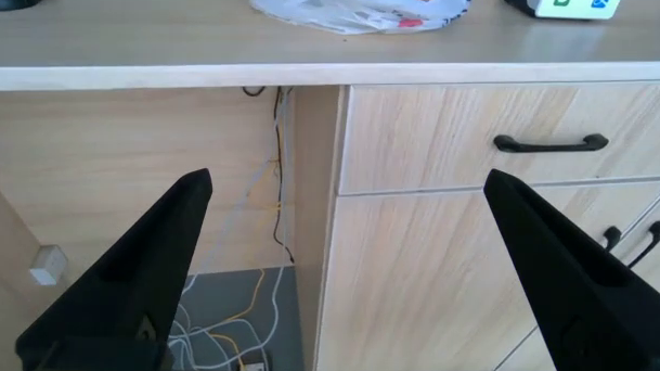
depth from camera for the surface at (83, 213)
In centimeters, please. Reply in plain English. The surface at (83, 213) lies at roughly 97.1 centimeters from the camera.
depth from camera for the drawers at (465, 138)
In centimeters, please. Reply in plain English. The drawers at (465, 138) lies at roughly 36.9 centimeters from the camera.
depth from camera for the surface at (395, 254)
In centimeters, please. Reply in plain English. The surface at (395, 254) lies at roughly 48.5 centimeters from the camera.
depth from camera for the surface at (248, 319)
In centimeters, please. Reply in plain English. The surface at (248, 319) lies at roughly 109.8 centimeters from the camera.
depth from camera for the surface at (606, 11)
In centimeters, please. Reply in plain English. The surface at (606, 11) lies at roughly 42.5 centimeters from the camera.
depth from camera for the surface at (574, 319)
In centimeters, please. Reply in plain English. The surface at (574, 319) lies at roughly 8.5 centimeters from the camera.
